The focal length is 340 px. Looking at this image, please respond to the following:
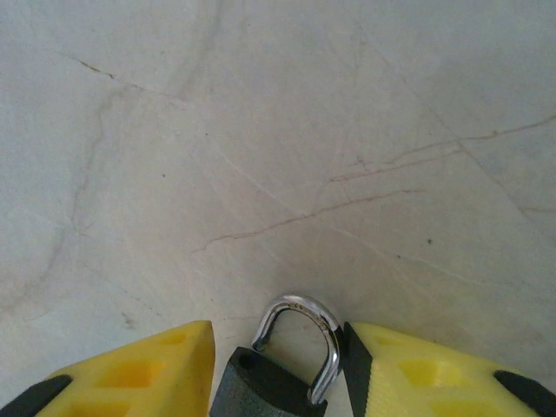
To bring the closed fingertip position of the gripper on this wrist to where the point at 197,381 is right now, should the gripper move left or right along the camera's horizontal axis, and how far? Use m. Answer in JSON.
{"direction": "left", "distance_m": 0.018}

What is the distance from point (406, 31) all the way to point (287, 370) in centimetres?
9.7

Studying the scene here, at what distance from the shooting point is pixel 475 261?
7.3cm

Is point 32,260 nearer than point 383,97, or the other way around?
point 383,97

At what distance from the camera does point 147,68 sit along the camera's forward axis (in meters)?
0.104

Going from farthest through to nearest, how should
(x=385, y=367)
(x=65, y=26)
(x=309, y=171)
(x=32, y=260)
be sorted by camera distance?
(x=32, y=260) → (x=65, y=26) → (x=309, y=171) → (x=385, y=367)

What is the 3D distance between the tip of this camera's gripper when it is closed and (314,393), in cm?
2.1

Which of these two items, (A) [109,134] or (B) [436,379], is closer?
(B) [436,379]

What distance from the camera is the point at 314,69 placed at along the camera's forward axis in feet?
0.262

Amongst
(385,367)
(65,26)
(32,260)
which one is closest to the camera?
(385,367)

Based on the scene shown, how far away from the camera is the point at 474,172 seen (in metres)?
0.069

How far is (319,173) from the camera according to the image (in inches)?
3.38

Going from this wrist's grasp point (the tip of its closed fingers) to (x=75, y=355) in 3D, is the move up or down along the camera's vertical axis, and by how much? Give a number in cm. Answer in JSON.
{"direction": "down", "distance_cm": 4.1}

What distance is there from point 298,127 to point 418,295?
0.050 m

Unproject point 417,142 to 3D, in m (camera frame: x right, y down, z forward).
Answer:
(0.031, -0.014, 0.073)

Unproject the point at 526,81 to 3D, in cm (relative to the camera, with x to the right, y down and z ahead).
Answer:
(4.6, -2.3, 6.2)

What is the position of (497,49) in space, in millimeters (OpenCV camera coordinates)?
(41, -30, 63)

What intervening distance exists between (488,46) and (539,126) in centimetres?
1.8

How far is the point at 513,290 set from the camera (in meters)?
0.071

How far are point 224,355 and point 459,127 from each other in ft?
0.333

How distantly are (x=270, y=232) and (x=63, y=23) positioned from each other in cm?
10.4

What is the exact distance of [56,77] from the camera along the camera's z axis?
0.127m

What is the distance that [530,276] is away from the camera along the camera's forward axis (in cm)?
6.9

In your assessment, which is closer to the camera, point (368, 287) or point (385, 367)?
point (385, 367)

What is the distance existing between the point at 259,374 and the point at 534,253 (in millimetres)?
75

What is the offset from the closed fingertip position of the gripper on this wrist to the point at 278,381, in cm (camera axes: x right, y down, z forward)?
(0.0, 1.5, 0.5)

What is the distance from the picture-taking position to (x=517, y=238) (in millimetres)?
69
